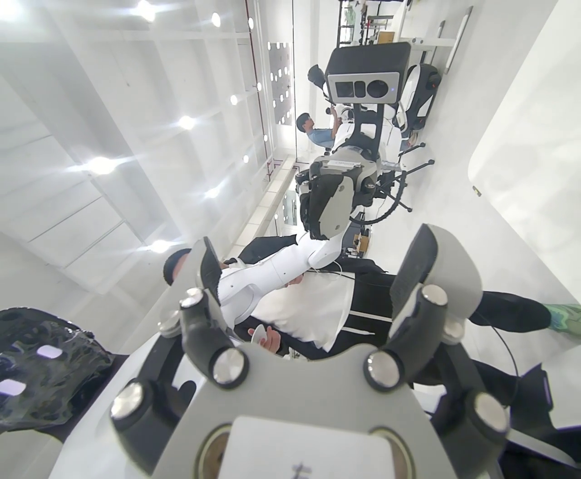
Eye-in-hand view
**For the log: distance between the spot at x=163, y=31 and the spot at x=249, y=71 in meters? Leave out the unit.**
2.14

**i need the depth for the spot at x=163, y=31
I need it in meters. Leave out the unit.**
3.29

**How much is the distance from the spot at x=250, y=88 to the spot at x=382, y=297 in meters? Leave out the unit.**
6.08

**Of the two, the spot at x=222, y=185 and the spot at x=490, y=319, which one is farther back?**
spot at x=222, y=185

